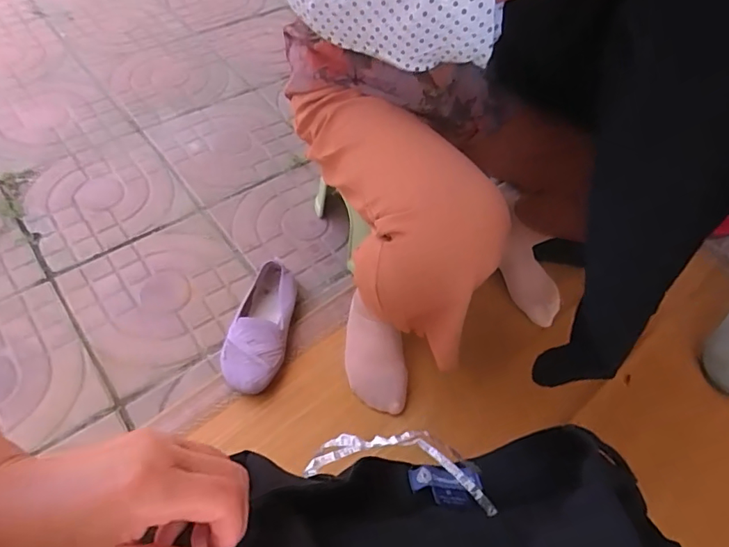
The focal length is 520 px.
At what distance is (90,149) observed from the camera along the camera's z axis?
3.840ft

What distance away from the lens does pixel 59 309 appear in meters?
0.913

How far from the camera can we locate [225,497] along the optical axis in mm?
248

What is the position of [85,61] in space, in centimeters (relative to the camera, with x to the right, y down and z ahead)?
(-76.8, -58.2, 141.9)

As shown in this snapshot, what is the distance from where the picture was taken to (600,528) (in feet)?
0.951

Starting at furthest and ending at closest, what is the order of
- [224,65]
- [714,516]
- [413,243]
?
[224,65] → [714,516] → [413,243]

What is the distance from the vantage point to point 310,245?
1.041 meters

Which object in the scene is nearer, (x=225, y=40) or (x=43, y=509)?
(x=43, y=509)

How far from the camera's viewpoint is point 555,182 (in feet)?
2.567

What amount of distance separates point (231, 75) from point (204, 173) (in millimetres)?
411

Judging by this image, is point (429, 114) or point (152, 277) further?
point (152, 277)

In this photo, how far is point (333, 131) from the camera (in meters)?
0.695

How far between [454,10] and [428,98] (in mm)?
172

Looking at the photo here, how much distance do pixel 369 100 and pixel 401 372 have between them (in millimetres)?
432

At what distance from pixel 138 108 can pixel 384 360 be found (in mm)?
909

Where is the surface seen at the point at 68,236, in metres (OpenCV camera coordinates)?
(-0.583, -0.072, 1.016)

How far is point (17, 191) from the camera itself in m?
1.103

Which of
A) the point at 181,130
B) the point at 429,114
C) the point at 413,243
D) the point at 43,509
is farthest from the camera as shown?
the point at 181,130

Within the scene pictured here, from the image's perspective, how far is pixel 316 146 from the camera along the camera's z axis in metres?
0.721

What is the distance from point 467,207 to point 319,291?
0.513 meters

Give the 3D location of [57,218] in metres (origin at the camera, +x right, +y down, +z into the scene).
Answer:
(-0.627, -0.113, 1.053)

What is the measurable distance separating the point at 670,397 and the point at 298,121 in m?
0.775
